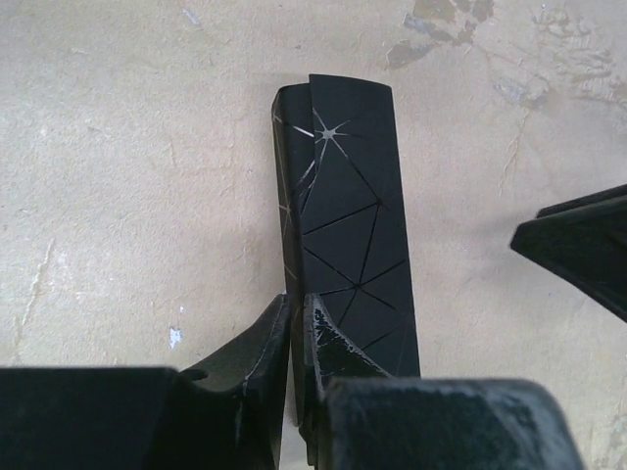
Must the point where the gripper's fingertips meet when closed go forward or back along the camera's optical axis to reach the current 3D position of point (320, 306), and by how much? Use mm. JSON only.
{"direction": "back", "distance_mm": 23}

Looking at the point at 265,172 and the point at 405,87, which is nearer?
the point at 265,172

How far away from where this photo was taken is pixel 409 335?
0.17 meters

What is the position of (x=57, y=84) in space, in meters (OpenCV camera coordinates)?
(-0.112, -0.066, 0.162)

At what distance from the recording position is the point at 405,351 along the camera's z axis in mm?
166

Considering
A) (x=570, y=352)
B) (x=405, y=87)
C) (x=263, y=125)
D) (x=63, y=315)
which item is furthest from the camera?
(x=570, y=352)

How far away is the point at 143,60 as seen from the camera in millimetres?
173

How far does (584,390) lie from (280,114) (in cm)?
25.6

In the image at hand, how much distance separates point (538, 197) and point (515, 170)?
0.02 metres

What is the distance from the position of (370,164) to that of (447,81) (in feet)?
0.34

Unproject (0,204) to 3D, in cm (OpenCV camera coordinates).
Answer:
(-12.9, -1.4, 15.3)

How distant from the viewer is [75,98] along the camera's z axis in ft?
0.54

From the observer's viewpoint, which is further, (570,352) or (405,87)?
(570,352)

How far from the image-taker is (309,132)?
6.21 inches

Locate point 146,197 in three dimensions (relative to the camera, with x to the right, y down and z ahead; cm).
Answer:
(-7.7, -1.8, 17.0)

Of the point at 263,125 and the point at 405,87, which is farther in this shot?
the point at 405,87

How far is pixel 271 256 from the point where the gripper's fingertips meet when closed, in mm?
44

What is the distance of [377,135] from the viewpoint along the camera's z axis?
16.7 centimetres

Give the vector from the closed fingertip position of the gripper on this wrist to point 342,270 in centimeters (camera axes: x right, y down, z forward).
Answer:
(1.8, -1.2, 0.8)

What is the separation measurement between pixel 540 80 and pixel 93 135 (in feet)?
0.87

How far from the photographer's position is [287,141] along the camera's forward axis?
0.16 metres

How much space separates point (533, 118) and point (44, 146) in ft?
0.89

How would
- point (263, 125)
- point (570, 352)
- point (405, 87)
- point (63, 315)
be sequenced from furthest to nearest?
point (570, 352) > point (405, 87) > point (263, 125) > point (63, 315)

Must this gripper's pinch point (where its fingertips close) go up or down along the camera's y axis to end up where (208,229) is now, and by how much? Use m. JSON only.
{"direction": "up", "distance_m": 0.029}

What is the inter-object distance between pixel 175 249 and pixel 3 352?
0.251 feet

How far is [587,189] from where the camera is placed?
257 mm

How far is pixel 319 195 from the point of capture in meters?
0.15
